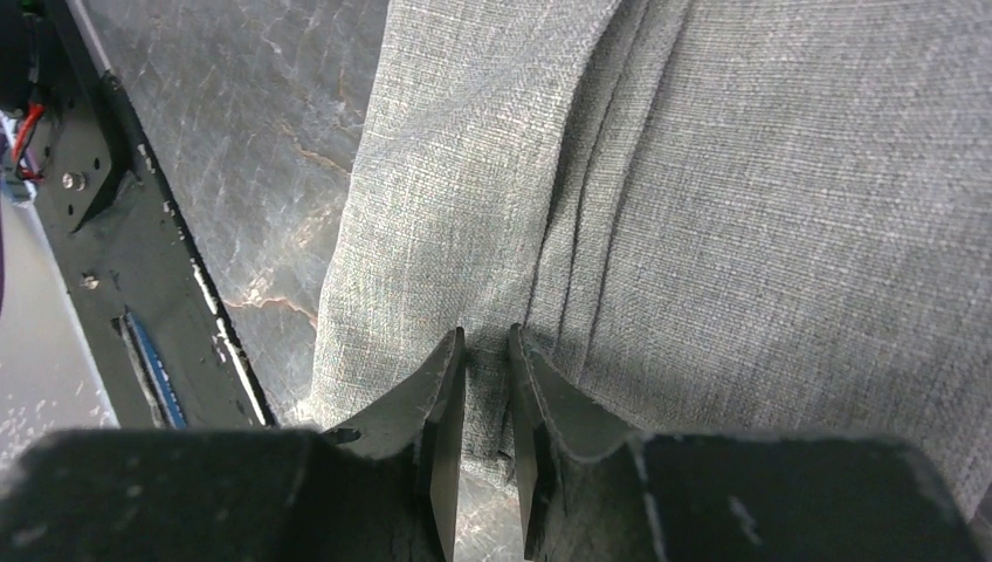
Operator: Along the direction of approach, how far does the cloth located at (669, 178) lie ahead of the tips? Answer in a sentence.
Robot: The along-axis distance from the fingertips to the cloth located at (669, 178) works out to 17 millimetres.
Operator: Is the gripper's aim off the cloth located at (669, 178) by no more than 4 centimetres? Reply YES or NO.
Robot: NO
